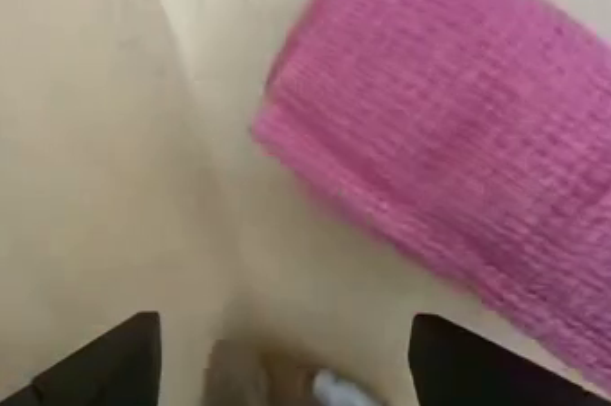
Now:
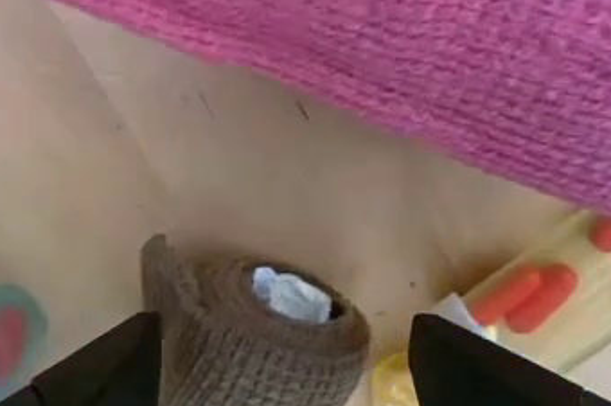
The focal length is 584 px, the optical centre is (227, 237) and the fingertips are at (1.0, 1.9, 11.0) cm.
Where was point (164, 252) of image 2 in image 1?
[241, 354]
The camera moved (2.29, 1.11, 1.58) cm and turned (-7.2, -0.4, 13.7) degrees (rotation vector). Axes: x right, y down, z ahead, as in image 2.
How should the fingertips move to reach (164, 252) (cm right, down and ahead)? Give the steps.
Same point in image 1: (241, 354)
Lens distortion: small
With the camera's turn undone = (241, 354) rotated by (7.2, 0.4, -13.7) degrees = (263, 273)
Shift in x = 263 - 164 = 99 px
Pixels from centre = 263 - 227 = 36 px
Depth = (focal length * move right - pixels from centre * move ahead) / shift = (584 * 2.29 - 36 * 1.58) / 99 = (1337.36 - 56.88) / 99 = 1280.48 / 99 = 12.9 cm
Right of the camera = (x - centre x) * depth / focal length = (164 - 227) * 12.9 / 584 = -1.4 cm
Down from the camera = (y - centre y) * depth / focal length = (252 - 237) * 12.9 / 584 = 0.3 cm
From the fingertips = (right, down, depth) - fingertips = (-1.4, 0.3, 12.9) - (1.0, 1.9, 11.0) = (-2.4, -1.6, 1.9) cm
Between the fingers? no
